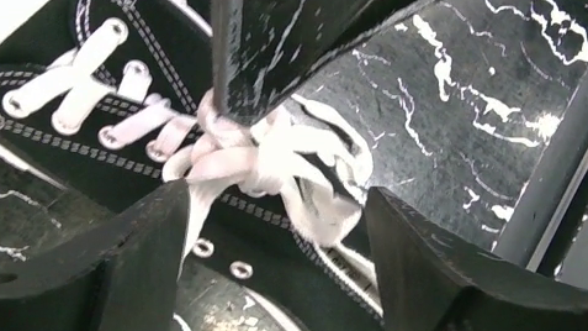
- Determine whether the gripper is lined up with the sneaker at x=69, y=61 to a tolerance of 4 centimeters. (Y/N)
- N.
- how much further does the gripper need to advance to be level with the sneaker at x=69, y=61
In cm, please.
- Approx. 4.3 centimeters.
